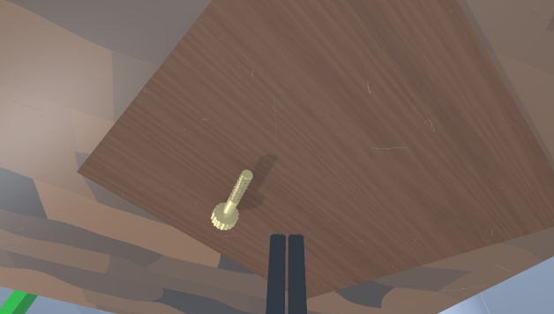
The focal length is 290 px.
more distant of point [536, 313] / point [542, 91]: Point [536, 313]
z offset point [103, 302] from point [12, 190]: 6 inches
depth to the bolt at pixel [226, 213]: 8 inches
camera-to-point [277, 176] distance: 8 inches
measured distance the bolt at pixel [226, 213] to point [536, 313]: 103 inches
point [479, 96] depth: 6 inches
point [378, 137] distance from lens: 7 inches
